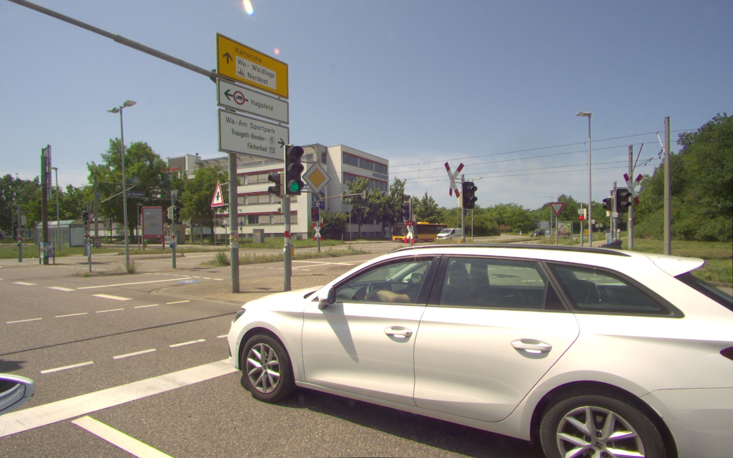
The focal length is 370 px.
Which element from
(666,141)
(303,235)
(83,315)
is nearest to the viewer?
(83,315)

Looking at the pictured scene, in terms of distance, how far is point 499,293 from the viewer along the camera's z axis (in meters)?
3.78

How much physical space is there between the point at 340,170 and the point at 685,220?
43.8 metres

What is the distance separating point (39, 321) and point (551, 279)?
8.51m

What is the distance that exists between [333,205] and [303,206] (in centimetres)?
702

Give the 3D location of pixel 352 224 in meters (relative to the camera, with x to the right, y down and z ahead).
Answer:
(-2.46, -1.79, 63.76)

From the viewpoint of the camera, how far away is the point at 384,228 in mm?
61485

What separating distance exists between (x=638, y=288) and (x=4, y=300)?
42.1ft

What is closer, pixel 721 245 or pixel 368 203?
pixel 721 245

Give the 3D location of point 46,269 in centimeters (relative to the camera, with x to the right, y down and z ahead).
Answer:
(-1541, 155, 1805)

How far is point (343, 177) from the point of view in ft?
201

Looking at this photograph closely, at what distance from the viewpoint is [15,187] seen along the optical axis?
73.5 m

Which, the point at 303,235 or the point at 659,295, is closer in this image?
the point at 659,295

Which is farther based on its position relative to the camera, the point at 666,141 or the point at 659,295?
the point at 666,141

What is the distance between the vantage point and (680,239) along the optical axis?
34645mm

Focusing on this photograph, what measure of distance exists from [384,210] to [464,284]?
57025mm

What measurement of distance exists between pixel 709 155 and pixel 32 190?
10595cm

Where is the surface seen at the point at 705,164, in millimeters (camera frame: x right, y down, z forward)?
(32822, -6659, 36307)

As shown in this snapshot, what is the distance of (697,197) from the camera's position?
36.2 meters

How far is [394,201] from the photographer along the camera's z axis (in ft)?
214

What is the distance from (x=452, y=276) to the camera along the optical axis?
111 inches

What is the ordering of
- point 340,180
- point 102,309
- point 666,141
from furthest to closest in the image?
1. point 340,180
2. point 666,141
3. point 102,309

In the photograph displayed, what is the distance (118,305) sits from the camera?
27.8 ft
